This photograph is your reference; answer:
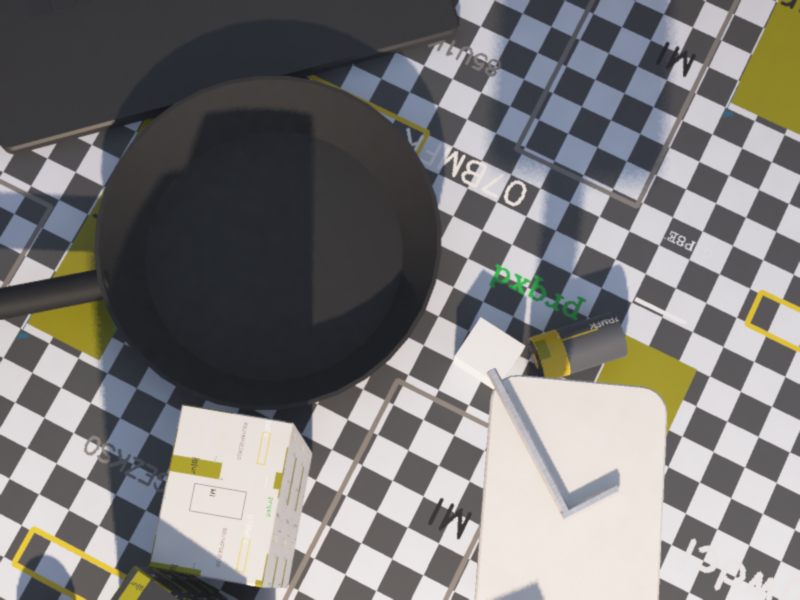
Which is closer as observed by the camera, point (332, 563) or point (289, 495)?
point (289, 495)

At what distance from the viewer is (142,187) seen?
3.004 feet

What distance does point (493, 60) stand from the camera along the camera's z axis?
3.150 feet

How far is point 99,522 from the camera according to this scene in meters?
0.884

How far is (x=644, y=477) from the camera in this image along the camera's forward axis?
64.0 centimetres

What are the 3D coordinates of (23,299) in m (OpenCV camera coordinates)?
(-0.254, 0.000, 0.864)

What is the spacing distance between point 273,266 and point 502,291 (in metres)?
0.166

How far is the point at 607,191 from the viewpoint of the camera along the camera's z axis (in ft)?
3.074

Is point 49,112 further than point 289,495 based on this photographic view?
Yes

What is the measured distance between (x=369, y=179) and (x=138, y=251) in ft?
0.572

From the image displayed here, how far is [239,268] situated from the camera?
920 mm

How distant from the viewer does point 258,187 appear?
934mm

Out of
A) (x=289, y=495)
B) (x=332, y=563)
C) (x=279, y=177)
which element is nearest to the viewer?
(x=289, y=495)

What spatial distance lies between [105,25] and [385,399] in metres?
0.349

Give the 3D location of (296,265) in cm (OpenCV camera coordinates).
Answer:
(-7.5, -2.5, 92.1)

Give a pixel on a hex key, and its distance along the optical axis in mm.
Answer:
(540,460), 637 mm

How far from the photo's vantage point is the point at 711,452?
35.20 inches

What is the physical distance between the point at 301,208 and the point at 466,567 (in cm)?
28.1

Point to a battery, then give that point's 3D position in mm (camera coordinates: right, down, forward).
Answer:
(578, 346), at (123, 32, 878)
